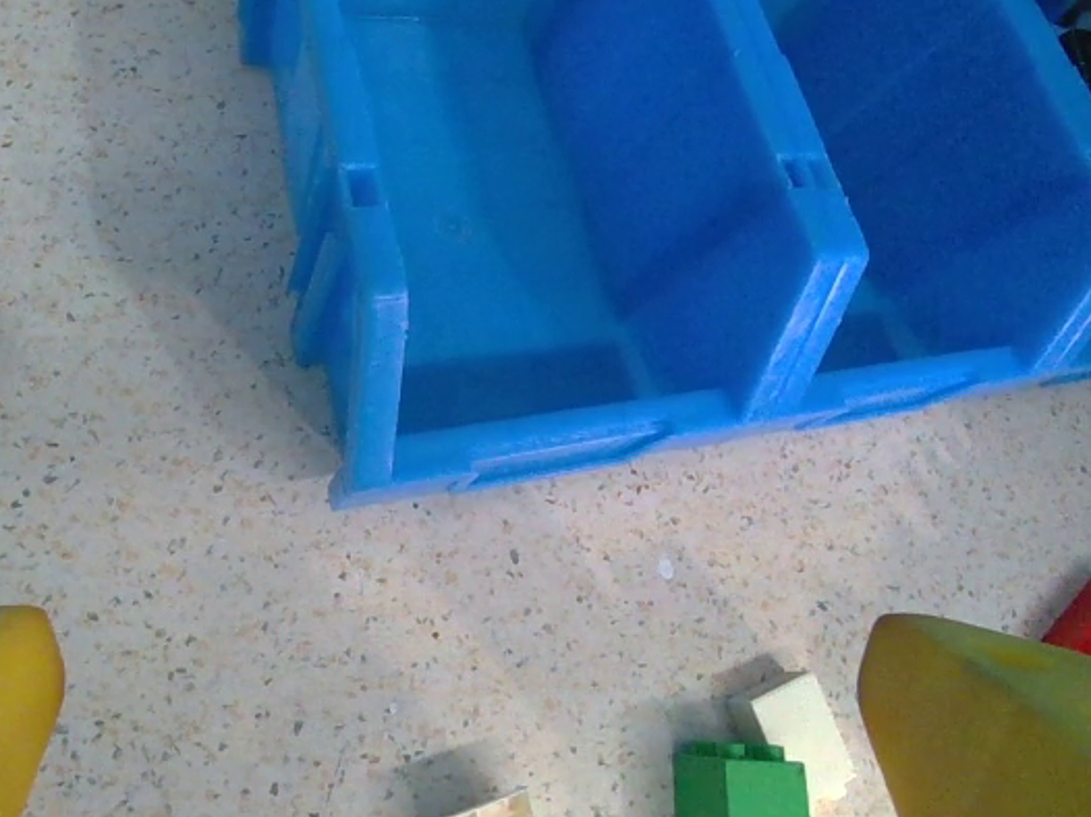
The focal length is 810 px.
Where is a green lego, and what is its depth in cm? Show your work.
Location: (743, 807)
Opposite edges: (677, 800), (807, 800)
Span in pixels = 807 - 677 = 130 px
Physical span: about 4.3 cm
Distance from the camera = focal length * physical span / span in pixels = 810 * 4.3 / 130 = 26.8 cm
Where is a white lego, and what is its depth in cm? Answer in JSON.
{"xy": [785, 712], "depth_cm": 29.2}
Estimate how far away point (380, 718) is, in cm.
26.5
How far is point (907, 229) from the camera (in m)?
0.383
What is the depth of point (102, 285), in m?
0.290
